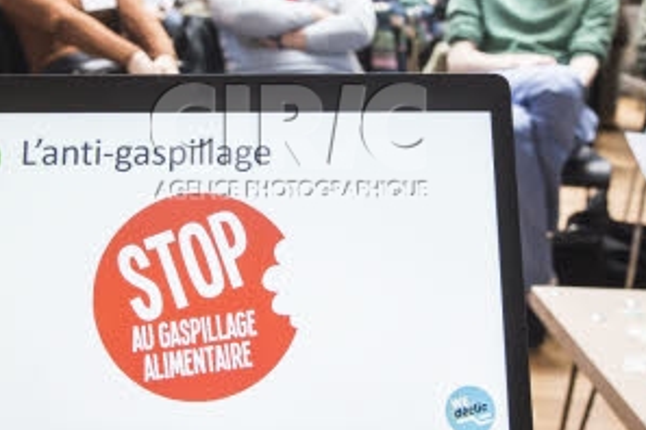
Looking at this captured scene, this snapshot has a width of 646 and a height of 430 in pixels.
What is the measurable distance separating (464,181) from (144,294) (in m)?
0.23

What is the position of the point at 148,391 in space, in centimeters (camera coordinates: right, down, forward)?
(-11, 11, 65)

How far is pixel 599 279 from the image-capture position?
8.82 feet

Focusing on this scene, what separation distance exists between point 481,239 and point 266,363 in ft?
0.54

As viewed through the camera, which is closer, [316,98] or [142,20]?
[316,98]

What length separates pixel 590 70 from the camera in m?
2.89

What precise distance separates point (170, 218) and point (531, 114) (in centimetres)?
214

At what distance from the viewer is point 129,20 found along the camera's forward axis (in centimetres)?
275

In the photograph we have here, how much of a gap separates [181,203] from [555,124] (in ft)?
7.06

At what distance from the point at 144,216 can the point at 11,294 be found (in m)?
0.10

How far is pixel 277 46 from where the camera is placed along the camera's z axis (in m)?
2.80

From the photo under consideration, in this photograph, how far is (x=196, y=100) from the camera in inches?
27.0

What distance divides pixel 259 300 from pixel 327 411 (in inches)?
3.3

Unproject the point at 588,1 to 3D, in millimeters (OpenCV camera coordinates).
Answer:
(811, -657, 3069)

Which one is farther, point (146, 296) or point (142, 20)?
point (142, 20)

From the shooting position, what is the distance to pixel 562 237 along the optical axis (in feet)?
8.91

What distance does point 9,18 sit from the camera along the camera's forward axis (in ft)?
8.56

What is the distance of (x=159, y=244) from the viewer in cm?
68

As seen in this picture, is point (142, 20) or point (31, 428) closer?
point (31, 428)

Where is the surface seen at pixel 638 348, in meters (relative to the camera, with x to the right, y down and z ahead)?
(0.44, 0.18, 1.42)

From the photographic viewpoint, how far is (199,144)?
69cm
